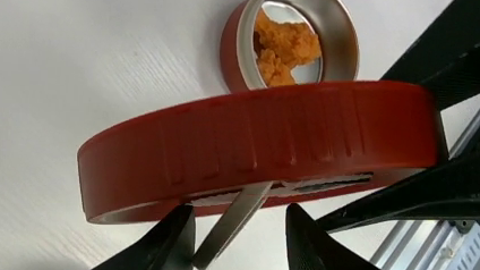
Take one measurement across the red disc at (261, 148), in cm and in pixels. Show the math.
True size ≈ 9.7 cm
Edge pixels: (79, 173), (441, 124)
Size in the image = √((441 - 79)² + (173 - 124)²) = 365 px
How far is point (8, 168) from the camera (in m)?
0.300
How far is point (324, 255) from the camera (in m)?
0.096
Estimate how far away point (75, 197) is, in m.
0.321
